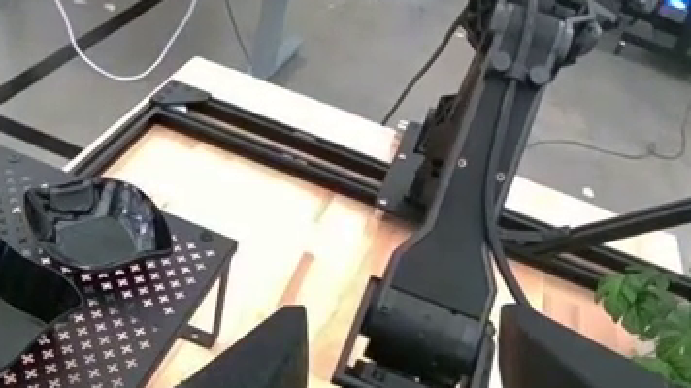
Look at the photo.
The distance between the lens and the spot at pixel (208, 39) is 269.0 cm.
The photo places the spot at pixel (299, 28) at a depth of 301.0 cm.
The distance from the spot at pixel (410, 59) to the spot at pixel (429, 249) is 280.6 cm.
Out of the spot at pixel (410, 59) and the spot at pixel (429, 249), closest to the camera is the spot at pixel (429, 249).
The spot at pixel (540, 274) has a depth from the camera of 76.7 cm.
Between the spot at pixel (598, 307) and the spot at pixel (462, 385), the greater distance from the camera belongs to the spot at pixel (598, 307).
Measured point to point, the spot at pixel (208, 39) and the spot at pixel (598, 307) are 227.4 cm apart.
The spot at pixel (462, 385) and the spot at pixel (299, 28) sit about 282.8 cm from each other.
